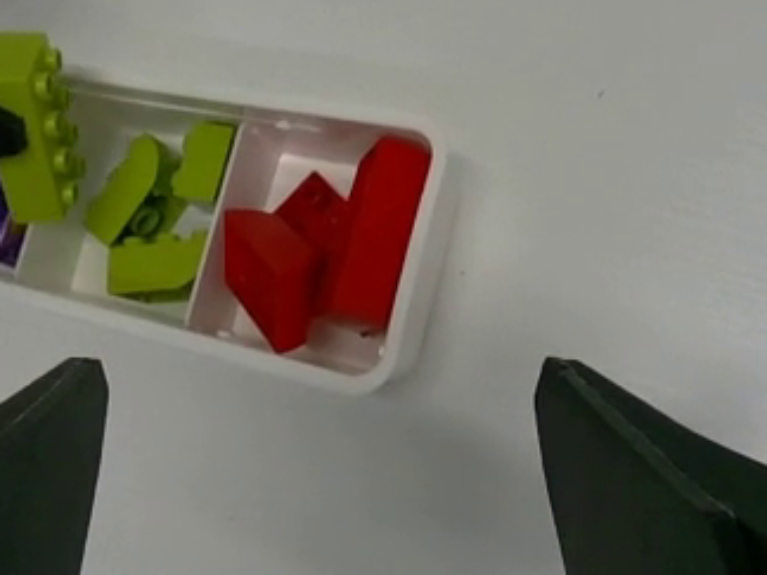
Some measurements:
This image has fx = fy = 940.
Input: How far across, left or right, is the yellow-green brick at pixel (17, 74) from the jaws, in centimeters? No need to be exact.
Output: left: 10cm
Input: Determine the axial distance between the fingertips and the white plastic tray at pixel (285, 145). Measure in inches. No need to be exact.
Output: approx. 8in
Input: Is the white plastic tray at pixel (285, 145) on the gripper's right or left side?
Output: left
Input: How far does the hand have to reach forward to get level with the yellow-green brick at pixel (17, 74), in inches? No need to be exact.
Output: approx. 7in
